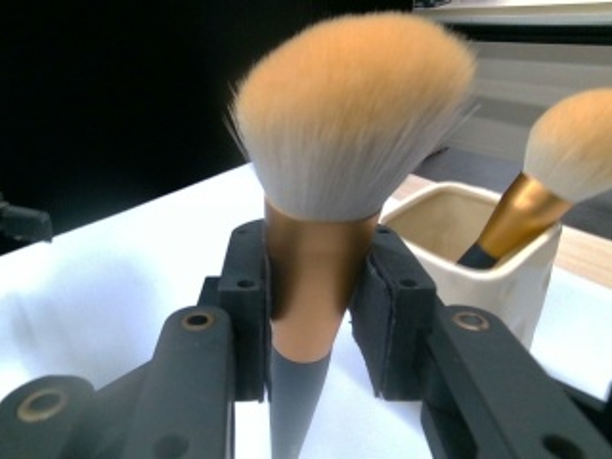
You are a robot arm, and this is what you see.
* **depth reading for the surface at (90, 119):** 93.9 cm
* **the surface at (192, 199) observed depth:** 54.4 cm
* **measured depth of the surface at (197, 255):** 43.1 cm
* **the surface at (306, 343)–the surface at (152, 289) distance:** 32.5 cm
* **the surface at (46, 268) range from camera:** 43.8 cm
* **viewer distance to the surface at (10, 322):** 36.7 cm
* **depth of the surface at (306, 343):** 10.0 cm
* **the surface at (152, 289) distance from viewpoint:** 38.8 cm
